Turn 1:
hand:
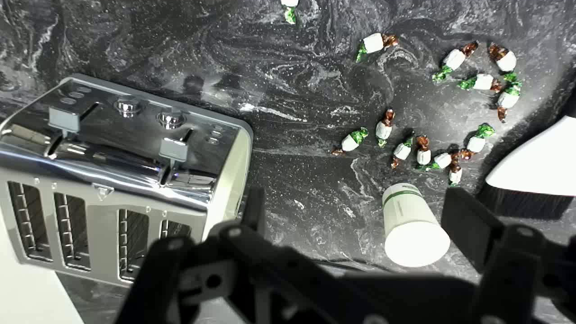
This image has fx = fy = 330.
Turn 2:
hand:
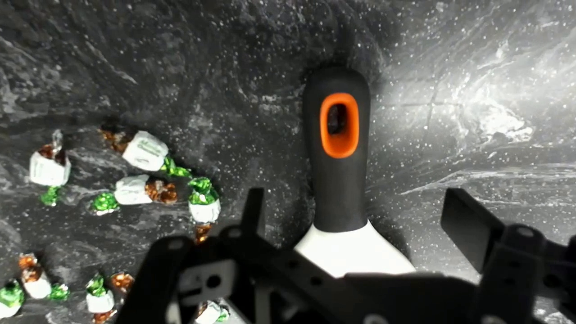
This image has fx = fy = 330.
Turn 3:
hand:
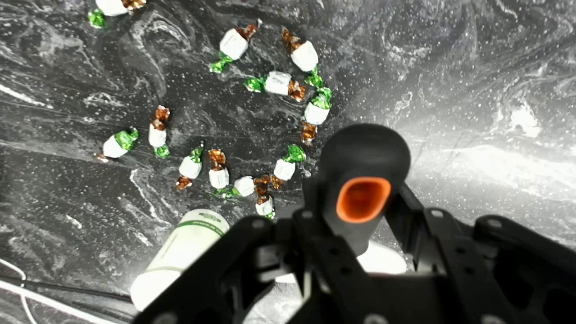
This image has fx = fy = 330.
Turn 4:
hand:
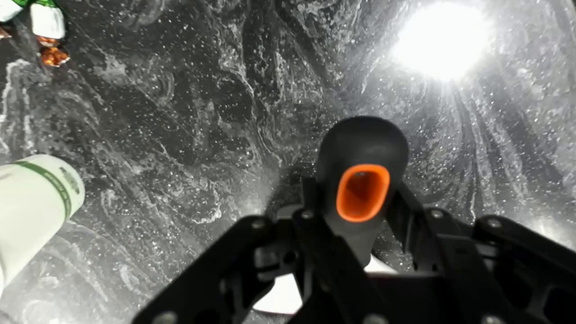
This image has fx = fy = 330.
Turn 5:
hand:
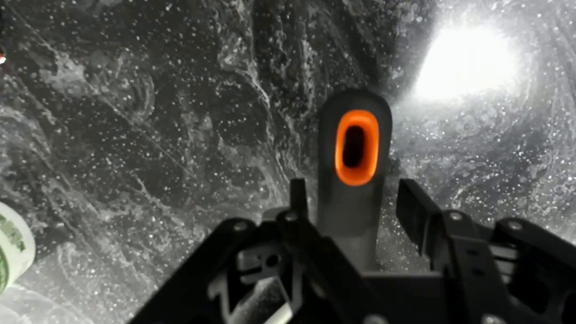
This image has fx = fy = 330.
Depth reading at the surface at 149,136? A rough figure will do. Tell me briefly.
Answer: 0.19 metres, roughly.
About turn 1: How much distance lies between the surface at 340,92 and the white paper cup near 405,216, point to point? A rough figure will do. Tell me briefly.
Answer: 0.20 metres
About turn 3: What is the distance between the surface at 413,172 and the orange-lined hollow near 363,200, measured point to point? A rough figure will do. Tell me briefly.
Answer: Straight line: 0.23 metres.
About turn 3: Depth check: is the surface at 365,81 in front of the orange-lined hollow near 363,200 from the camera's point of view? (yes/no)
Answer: no
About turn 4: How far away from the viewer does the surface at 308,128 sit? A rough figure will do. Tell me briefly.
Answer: Roughly 0.27 metres from the viewpoint.
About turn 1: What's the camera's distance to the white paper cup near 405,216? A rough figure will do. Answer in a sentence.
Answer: That's 0.46 metres.
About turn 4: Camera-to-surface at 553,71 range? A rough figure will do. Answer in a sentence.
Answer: Its depth is about 0.25 metres.
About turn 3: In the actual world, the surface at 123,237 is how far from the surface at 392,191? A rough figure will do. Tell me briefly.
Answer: ~0.41 metres
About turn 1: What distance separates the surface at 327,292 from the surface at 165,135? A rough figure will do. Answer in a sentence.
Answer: My estimate is 0.40 metres.
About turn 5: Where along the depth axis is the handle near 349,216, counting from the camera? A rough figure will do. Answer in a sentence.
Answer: The camera is 0.18 metres from the handle near 349,216.
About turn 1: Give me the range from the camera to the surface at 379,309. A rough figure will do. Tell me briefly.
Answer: 0.07 metres from the camera.
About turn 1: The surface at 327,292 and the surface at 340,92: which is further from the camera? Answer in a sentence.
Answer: It would be the surface at 340,92.
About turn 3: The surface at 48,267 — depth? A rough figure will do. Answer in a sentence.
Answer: The camera is 0.49 metres from the surface at 48,267.
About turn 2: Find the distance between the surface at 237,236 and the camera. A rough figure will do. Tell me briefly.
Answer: Estimated at 0.11 metres.
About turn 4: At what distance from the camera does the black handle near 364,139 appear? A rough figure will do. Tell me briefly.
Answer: 0.13 metres, roughly.
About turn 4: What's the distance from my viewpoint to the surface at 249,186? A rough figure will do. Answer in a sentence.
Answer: Its depth is about 0.30 metres.
